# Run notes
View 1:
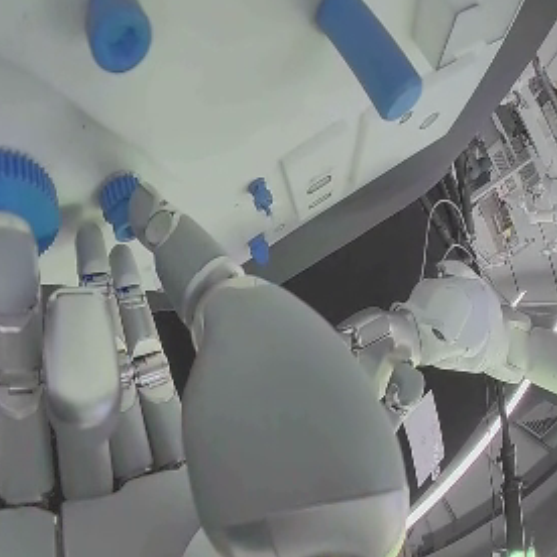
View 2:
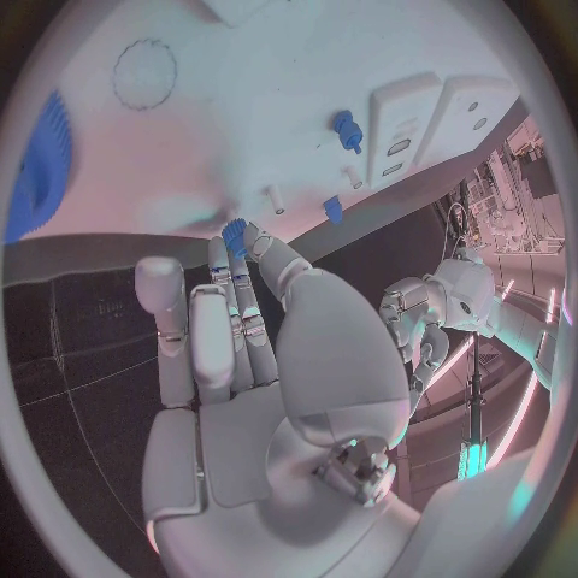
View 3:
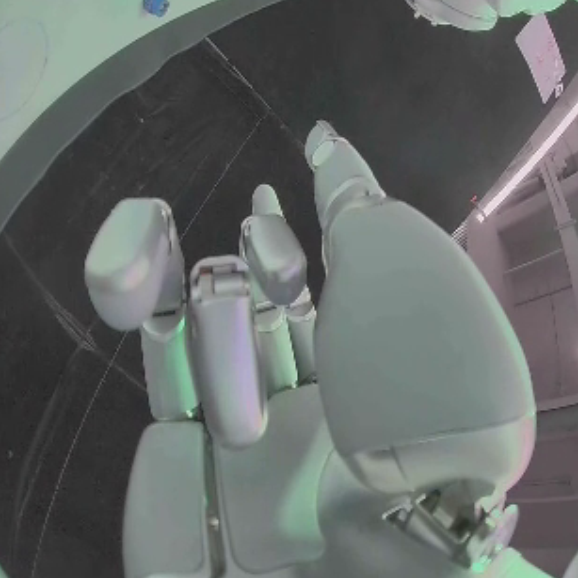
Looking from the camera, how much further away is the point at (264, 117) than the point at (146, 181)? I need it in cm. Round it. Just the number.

18

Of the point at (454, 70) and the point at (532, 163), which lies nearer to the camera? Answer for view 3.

point at (454, 70)

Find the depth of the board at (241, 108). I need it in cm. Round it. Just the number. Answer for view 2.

5

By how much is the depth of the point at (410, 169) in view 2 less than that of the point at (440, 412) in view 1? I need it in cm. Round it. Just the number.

106

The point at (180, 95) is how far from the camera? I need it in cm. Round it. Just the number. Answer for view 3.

70

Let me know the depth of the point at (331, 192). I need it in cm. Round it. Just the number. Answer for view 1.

27

